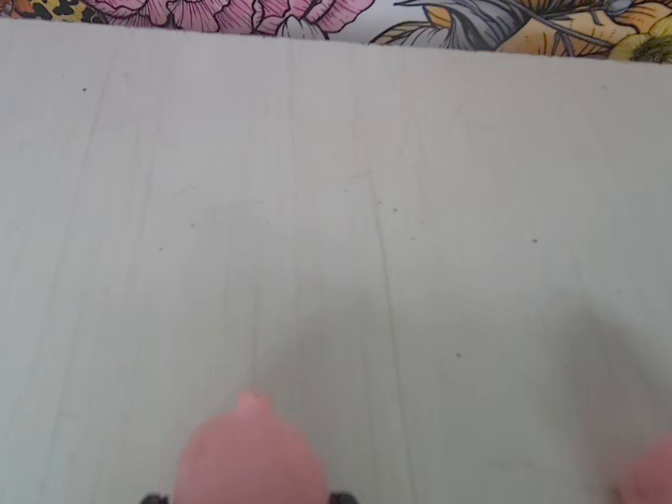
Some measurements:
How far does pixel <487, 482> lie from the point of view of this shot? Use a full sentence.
The photo places pixel <487, 482> at a depth of 12.1 cm.

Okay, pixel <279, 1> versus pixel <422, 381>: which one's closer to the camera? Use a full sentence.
Looking at pixel <279, 1> and pixel <422, 381>, the camera sits closer to pixel <422, 381>.

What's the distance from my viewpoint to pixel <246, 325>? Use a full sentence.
The distance between the lens and pixel <246, 325> is 12.7 cm.

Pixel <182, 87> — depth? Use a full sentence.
The z-distance from the camera to pixel <182, 87> is 16.4 cm.

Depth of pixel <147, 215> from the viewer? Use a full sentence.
In this image, the depth of pixel <147, 215> is roughly 13.6 cm.

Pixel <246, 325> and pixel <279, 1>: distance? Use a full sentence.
distance from pixel <246, 325> to pixel <279, 1> is roughly 32.5 cm

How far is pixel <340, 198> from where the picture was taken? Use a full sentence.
From the lens, pixel <340, 198> is about 15.3 cm away.

